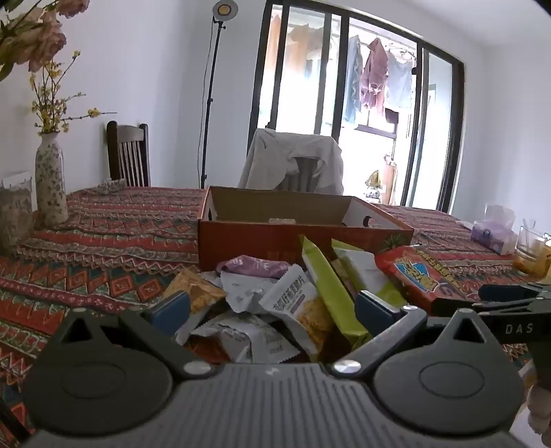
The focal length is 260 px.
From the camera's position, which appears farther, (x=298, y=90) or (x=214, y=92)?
(x=298, y=90)

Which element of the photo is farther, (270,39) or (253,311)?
(270,39)

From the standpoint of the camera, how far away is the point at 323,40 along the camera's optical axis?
72.36 inches

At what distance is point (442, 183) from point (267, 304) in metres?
3.04

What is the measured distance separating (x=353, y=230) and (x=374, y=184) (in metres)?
3.95

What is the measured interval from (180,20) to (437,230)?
191.0 centimetres

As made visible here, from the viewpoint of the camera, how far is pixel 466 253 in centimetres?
49.1

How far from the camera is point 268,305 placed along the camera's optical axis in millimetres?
194

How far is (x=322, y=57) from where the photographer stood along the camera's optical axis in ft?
6.21

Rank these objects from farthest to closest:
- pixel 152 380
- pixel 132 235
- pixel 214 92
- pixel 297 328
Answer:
pixel 214 92, pixel 132 235, pixel 297 328, pixel 152 380

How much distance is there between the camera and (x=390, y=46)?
2406 millimetres

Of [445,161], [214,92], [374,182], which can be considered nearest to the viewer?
[214,92]

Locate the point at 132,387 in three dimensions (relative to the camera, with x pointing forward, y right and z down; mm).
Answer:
(46, -33, 37)

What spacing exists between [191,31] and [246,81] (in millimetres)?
657

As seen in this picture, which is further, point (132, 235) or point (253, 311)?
point (132, 235)

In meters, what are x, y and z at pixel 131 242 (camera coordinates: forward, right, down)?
(0.374, -0.230, 0.020)

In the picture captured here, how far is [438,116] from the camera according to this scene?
2.37 meters

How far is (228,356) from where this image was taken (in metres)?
0.20

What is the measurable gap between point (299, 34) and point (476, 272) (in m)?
2.69

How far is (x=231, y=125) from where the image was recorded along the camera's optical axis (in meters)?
1.91

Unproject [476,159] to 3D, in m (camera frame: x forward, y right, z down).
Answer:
(2.218, 2.352, -0.822)

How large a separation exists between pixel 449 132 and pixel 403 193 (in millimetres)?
973

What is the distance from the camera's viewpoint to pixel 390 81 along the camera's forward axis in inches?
102.57
